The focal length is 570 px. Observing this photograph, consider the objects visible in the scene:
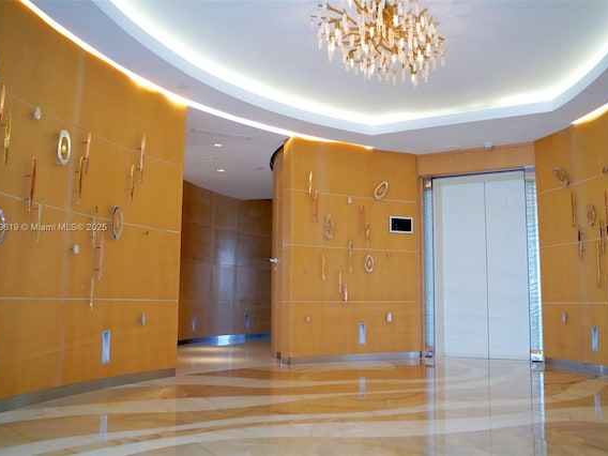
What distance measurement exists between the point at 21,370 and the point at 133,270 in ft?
6.86

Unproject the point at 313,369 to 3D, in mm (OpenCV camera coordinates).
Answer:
(145, 2254, 9077)

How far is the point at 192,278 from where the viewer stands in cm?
1415

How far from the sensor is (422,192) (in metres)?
11.7

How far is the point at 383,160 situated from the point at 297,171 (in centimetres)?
200

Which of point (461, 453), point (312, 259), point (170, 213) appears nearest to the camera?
point (461, 453)

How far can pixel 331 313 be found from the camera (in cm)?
1038

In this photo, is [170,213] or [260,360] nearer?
[170,213]

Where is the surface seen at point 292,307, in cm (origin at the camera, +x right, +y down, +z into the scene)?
(-20, 139, 999)

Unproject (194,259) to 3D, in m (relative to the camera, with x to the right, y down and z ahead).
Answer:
(-2.72, 0.78, 14.22)

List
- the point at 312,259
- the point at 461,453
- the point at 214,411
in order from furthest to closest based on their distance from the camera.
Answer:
the point at 312,259
the point at 214,411
the point at 461,453

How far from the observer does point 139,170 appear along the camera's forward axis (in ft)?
25.2

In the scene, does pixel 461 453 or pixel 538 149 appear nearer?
pixel 461 453

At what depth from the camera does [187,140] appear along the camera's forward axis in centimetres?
1056

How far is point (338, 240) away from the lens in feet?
34.8

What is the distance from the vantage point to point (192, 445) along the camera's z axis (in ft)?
14.0

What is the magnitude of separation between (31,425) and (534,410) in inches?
187

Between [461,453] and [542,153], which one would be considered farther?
[542,153]

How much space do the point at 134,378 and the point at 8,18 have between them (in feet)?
14.7

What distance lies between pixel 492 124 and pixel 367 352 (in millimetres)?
4671

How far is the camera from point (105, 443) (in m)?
4.34

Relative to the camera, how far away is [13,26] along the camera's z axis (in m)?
5.59

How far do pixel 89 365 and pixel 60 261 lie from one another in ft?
4.37
